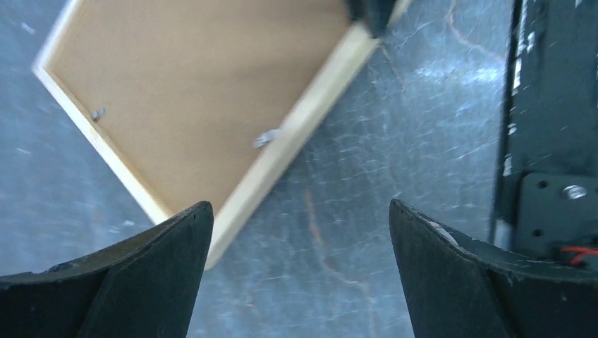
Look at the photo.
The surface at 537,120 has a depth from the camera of 0.250 m.
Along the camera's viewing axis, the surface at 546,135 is 0.249 m out.
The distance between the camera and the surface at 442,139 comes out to 0.271 m.
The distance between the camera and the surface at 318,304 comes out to 0.302 m.
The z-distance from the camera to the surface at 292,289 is 0.308 m.
